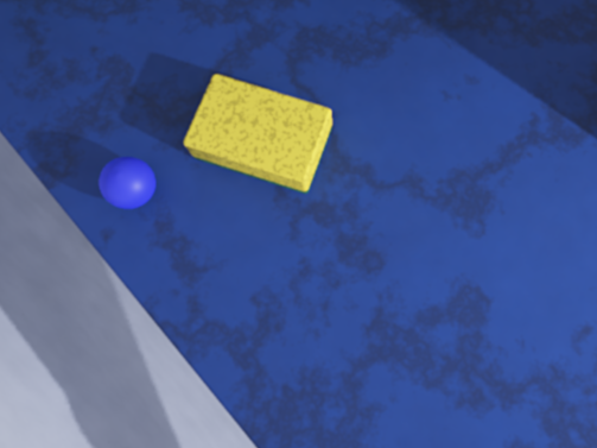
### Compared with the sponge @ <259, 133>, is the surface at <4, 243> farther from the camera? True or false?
True

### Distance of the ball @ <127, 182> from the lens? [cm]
The estimated depth of the ball @ <127, 182> from the camera is 46.4cm.

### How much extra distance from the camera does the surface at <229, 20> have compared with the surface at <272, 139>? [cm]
Seen from the camera, the surface at <229, 20> lies further off than the surface at <272, 139> by about 7.1cm.

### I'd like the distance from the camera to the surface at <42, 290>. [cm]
The camera sees the surface at <42, 290> at a depth of 79.1cm.

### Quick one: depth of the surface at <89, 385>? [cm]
From the viewpoint of this photo, the surface at <89, 385> is 68.5cm away.

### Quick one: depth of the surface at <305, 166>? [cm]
As far as I can tell, the surface at <305, 166> is 46.1cm from the camera.

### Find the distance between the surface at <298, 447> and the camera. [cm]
The surface at <298, 447> lies at roughly 44.2cm from the camera.

